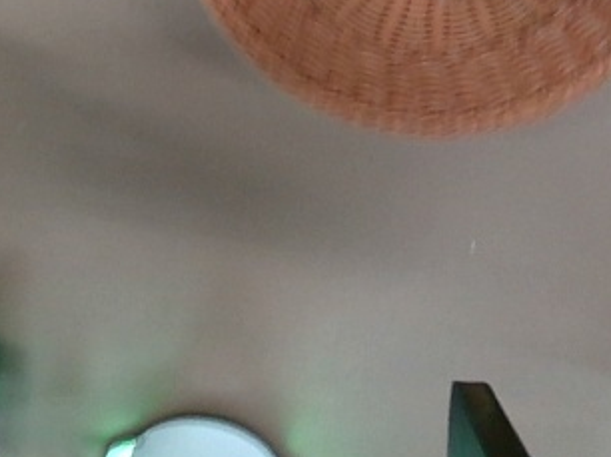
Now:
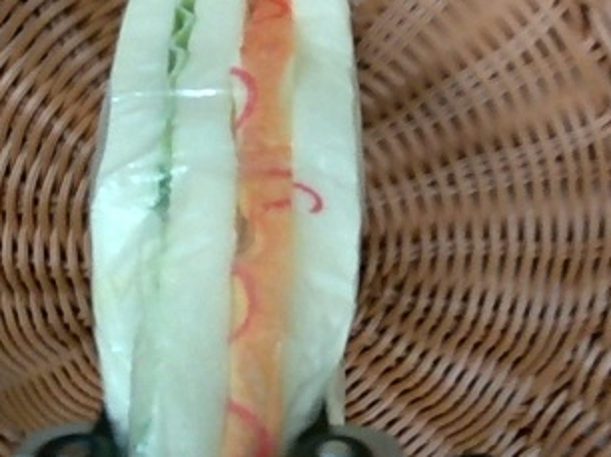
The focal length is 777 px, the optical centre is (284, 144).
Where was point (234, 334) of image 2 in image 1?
out of view
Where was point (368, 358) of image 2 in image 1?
out of view
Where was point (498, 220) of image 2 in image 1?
out of view
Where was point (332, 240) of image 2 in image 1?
out of view
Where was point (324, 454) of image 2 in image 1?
on the gripper
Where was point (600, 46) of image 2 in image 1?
out of view
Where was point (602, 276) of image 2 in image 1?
out of view
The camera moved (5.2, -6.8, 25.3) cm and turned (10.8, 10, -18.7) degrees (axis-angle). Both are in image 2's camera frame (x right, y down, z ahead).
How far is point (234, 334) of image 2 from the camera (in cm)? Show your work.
Match in image 1: out of view, so can't triangulate
Depth: about 12.8 cm
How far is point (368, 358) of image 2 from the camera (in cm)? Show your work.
Match in image 1: out of view, so can't triangulate
Depth: about 23.6 cm
